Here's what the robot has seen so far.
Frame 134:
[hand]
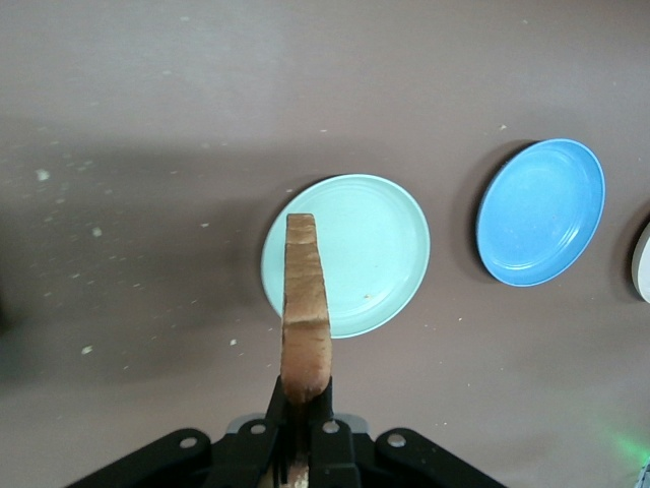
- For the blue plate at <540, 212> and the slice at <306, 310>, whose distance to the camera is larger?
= blue plate
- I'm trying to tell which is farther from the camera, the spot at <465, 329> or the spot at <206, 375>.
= spot at <465, 329>
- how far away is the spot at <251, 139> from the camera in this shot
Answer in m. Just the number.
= 0.392
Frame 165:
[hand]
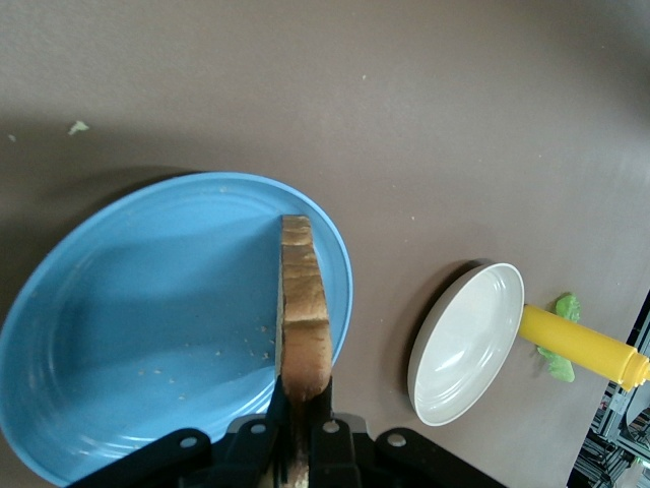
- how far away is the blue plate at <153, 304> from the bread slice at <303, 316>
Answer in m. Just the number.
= 0.112
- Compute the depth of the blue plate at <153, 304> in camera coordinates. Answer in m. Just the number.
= 0.214
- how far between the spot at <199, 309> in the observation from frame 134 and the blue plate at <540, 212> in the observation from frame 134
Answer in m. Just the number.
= 0.452
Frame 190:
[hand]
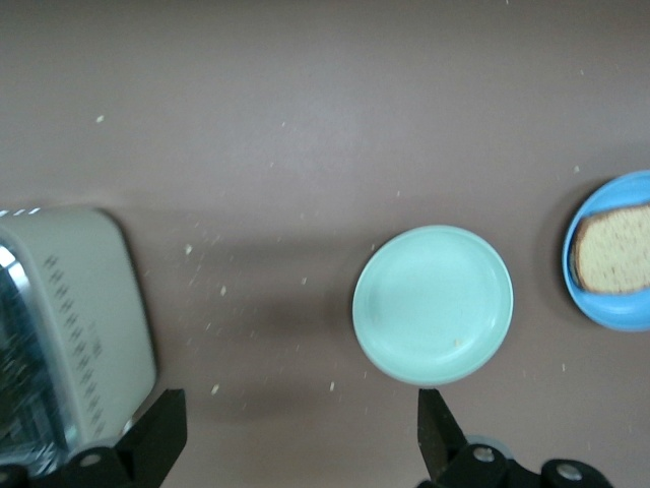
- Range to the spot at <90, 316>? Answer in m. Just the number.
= 0.365
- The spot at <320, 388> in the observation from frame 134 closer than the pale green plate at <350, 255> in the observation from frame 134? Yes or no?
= Yes
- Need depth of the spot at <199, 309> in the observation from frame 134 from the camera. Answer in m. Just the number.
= 0.437
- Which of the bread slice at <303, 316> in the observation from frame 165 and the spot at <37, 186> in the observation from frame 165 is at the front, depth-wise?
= bread slice at <303, 316> in the observation from frame 165
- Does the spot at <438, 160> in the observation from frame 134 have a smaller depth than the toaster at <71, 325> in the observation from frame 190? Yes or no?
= No
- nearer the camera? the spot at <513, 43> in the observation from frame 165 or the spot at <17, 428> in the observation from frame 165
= spot at <17, 428> in the observation from frame 165
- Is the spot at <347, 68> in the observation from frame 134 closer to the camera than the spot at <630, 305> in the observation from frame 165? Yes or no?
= Yes
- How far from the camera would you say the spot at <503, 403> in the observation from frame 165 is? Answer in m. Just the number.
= 0.636
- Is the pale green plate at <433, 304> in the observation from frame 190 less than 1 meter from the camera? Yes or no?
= Yes
